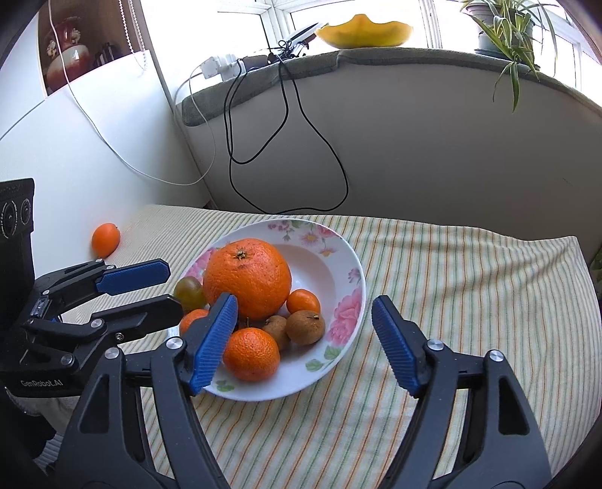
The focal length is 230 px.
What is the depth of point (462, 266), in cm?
17.9
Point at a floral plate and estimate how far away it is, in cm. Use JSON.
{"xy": [323, 262], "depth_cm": 20.7}
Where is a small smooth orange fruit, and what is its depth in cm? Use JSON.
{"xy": [301, 299], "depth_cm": 17.6}
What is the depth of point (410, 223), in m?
0.235
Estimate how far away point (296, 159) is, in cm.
46.3
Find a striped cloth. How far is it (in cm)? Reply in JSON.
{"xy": [479, 291], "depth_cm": 15.7}
